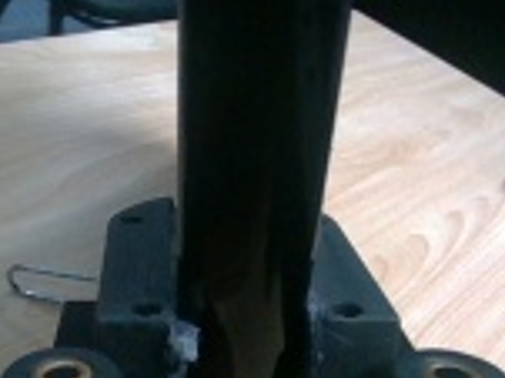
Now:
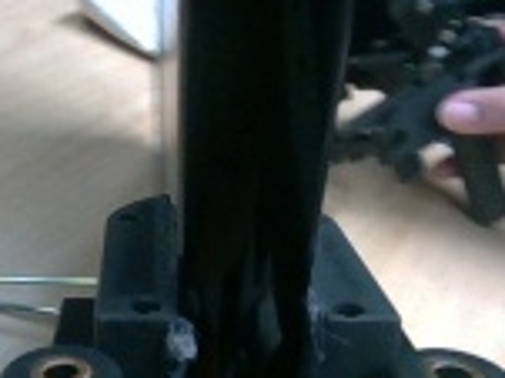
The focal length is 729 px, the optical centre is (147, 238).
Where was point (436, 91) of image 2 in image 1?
out of view
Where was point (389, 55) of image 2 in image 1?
out of view
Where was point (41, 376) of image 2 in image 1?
on the gripper
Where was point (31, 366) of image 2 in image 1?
on the gripper
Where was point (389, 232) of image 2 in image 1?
out of view
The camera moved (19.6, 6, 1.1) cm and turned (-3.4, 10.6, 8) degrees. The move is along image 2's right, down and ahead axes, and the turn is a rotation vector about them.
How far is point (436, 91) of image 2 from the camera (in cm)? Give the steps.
In image 1: out of view, so can't triangulate
Depth ≈ 37.0 cm
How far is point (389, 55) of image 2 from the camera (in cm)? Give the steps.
In image 1: out of view, so can't triangulate
Depth ≈ 43.8 cm
